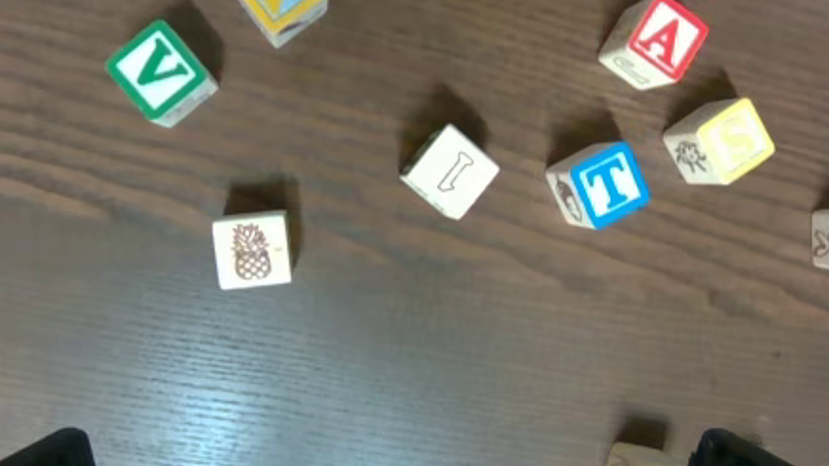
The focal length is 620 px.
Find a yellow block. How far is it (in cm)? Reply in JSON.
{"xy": [734, 141], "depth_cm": 28.1}
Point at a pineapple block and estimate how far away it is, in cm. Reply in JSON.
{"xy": [253, 233], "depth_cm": 26.0}
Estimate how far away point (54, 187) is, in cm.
27.7
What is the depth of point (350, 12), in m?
0.283
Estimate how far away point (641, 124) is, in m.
0.306
